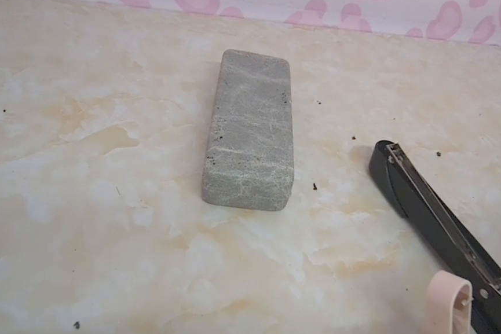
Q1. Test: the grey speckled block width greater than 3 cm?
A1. yes

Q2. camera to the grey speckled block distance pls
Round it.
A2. 29 cm

